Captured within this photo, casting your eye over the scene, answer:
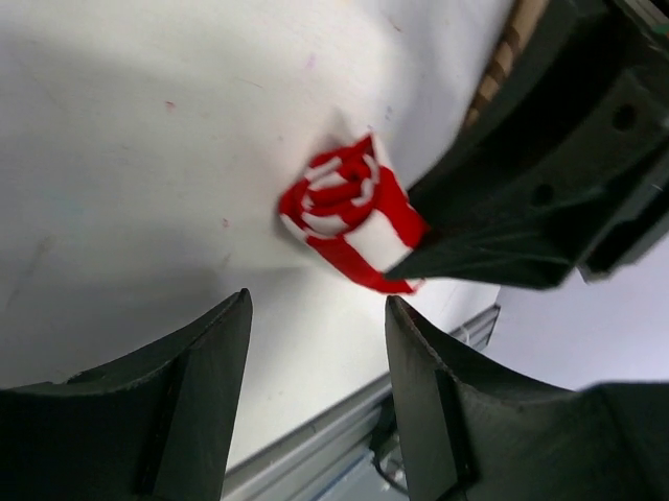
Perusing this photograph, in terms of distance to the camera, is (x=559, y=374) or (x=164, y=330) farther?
(x=559, y=374)

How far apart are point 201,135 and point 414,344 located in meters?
0.08

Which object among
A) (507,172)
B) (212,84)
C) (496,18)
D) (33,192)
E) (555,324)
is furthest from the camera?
(555,324)

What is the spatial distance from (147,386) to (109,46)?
7.6cm

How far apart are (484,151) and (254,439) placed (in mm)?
171

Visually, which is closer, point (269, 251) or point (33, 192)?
point (33, 192)

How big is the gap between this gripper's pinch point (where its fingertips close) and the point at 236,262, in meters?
0.03

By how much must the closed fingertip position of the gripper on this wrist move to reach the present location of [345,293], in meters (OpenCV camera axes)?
(0.013, 0.005, 0.076)

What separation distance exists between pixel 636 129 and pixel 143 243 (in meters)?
0.14

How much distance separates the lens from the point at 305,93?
0.15 meters

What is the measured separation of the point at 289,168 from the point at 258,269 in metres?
0.04

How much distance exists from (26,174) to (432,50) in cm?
18.9

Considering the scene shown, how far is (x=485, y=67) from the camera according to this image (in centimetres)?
27.0

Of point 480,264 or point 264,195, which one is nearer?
point 264,195

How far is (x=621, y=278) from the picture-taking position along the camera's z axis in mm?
556

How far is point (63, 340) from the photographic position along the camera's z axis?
10.8 centimetres

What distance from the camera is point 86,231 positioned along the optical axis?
0.10 m

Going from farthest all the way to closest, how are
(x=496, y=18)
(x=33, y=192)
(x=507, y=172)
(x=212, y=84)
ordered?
(x=496, y=18), (x=507, y=172), (x=212, y=84), (x=33, y=192)

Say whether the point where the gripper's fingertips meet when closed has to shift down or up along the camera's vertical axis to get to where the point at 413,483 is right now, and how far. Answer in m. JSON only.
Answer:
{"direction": "down", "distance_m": 0.038}

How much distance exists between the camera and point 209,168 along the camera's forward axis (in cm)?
12.6

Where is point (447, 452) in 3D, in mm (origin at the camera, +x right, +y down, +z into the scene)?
(19, 34, 68)

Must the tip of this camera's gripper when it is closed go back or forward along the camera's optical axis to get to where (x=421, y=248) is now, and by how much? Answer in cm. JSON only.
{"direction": "forward", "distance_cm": 2.1}

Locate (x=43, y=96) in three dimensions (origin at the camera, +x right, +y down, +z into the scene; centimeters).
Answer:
(-6.2, -3.3, 8.6)

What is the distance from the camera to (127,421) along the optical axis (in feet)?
0.20

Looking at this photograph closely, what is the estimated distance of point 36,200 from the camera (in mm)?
92

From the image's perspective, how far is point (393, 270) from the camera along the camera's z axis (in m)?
0.18

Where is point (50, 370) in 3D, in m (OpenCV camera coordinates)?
(-0.075, 0.031, 0.108)
